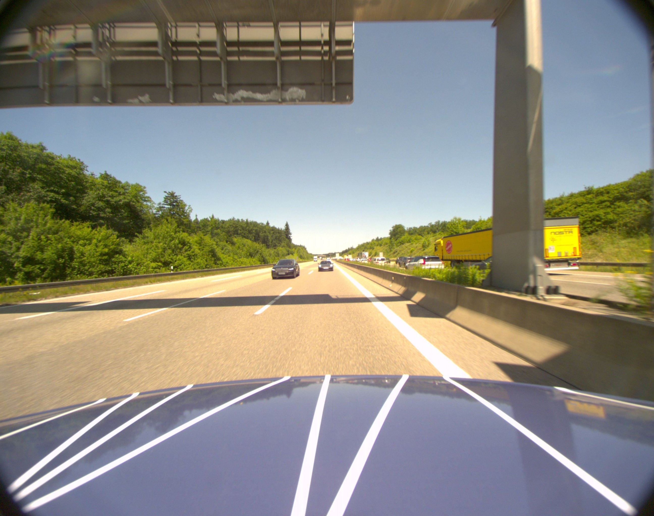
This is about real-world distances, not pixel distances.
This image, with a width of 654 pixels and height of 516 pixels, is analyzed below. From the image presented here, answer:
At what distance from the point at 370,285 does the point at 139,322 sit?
33.3 ft

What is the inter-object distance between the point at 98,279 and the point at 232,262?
22.9m

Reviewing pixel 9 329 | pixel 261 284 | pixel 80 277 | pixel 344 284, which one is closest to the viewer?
pixel 9 329

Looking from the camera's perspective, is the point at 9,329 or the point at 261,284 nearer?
the point at 9,329

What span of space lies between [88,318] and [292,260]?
13587 millimetres

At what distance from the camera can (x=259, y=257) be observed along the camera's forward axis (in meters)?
58.7

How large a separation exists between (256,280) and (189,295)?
22.7ft

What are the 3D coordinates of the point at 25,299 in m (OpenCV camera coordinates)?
(-14.21, 1.81, 10.79)

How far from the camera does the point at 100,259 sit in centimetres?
1842

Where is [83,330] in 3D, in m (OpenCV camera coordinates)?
(-6.41, 1.84, 6.00)

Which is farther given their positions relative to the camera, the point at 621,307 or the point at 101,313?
the point at 101,313

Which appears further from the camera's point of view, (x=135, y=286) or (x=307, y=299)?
(x=135, y=286)

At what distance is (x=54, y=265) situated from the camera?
1530 cm

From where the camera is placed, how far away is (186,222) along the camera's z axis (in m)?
76.3

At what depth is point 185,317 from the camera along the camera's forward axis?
279 inches

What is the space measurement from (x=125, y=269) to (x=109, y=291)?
6764 mm

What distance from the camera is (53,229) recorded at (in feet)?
53.6

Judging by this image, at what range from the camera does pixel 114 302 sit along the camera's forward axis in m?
10.5

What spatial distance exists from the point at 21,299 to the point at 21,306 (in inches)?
30.4

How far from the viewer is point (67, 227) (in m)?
17.2

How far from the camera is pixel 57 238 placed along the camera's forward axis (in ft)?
52.1

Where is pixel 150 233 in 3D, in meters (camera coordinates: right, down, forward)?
(-22.49, -3.45, 28.98)

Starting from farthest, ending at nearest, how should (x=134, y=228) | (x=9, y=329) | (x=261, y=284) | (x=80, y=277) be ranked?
(x=134, y=228), (x=80, y=277), (x=261, y=284), (x=9, y=329)
